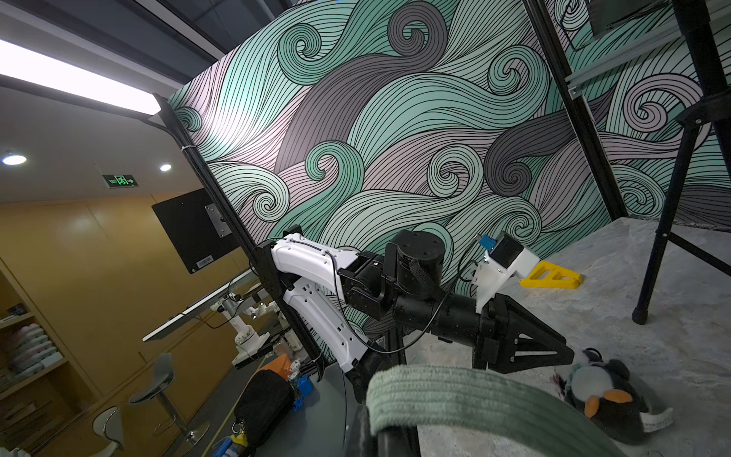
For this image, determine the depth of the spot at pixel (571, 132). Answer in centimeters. 74.7 cm
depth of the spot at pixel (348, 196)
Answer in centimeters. 79.1 cm
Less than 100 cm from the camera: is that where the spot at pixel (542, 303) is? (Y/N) Y
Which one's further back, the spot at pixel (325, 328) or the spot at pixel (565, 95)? The spot at pixel (565, 95)
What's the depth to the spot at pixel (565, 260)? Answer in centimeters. 67.1 cm
